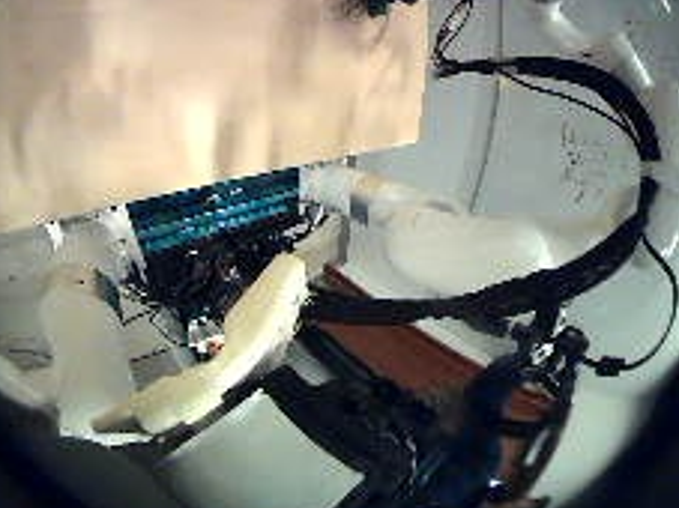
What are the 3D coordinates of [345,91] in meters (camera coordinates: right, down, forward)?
(0.016, -0.298, 0.349)

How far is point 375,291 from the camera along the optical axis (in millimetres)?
1703

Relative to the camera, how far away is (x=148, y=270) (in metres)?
0.33

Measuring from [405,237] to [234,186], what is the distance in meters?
0.30

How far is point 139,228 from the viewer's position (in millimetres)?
283

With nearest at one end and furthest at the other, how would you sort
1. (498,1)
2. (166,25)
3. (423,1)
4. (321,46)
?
1. (166,25)
2. (321,46)
3. (423,1)
4. (498,1)

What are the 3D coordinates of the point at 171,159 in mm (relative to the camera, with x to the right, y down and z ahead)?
(-214, -102, 226)

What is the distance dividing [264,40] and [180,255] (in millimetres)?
385

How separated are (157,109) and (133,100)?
0.03 metres

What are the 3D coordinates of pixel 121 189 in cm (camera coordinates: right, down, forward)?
(-27.0, -5.2, 20.1)

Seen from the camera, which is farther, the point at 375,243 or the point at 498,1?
the point at 375,243

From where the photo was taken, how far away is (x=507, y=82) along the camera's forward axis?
2.105 feet

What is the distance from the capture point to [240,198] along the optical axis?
15.17 inches

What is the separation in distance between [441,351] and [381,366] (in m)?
0.37

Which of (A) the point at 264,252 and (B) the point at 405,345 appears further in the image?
(B) the point at 405,345

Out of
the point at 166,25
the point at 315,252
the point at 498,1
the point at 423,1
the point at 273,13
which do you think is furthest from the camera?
the point at 315,252

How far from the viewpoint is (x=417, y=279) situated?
28.2 centimetres

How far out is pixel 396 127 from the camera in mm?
522

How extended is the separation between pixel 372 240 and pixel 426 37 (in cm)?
131.9

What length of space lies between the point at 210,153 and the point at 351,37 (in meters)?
0.33

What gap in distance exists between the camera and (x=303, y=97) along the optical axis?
0.30 metres

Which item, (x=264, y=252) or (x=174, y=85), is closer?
(x=174, y=85)

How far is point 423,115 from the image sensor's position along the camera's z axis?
38.77 inches
